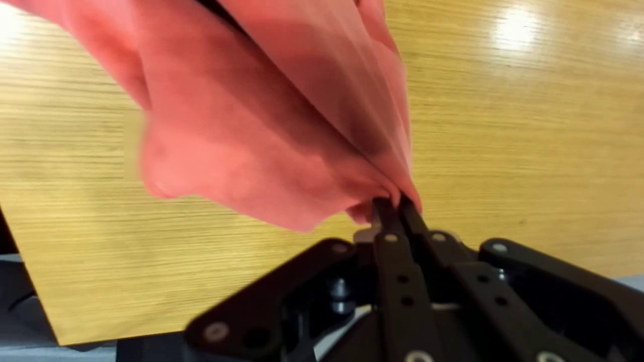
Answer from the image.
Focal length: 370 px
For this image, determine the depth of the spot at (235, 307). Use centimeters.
roughly 9.2 cm

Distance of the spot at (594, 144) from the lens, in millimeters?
roughly 745 mm

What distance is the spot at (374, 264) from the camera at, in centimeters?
roughly 11.4 cm

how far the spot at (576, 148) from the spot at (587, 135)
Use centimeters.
roughly 3.0 cm

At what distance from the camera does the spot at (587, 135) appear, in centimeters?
roughly 72.3 cm

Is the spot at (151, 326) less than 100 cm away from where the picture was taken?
yes

